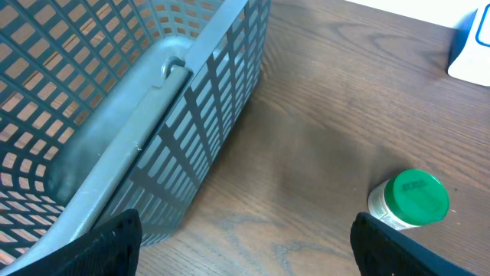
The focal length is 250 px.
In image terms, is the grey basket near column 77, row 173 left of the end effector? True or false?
true
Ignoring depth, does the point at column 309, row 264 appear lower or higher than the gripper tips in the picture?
lower
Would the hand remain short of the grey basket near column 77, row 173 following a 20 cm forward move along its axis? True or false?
true
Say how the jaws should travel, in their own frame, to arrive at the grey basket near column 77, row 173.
27.2 cm left, then 15.3 cm down, then 26.0 cm forward
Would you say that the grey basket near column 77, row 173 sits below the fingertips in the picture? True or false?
false
